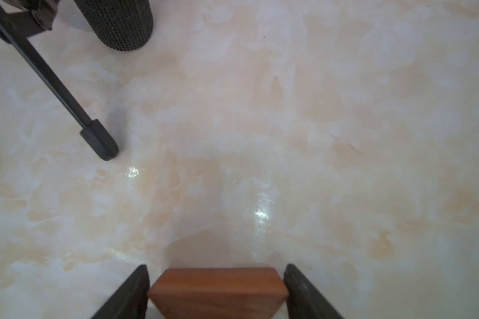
Q1. The brown triangle at pixel [218, 298] within 3 centimeters of the fingers' ends?
A1. yes

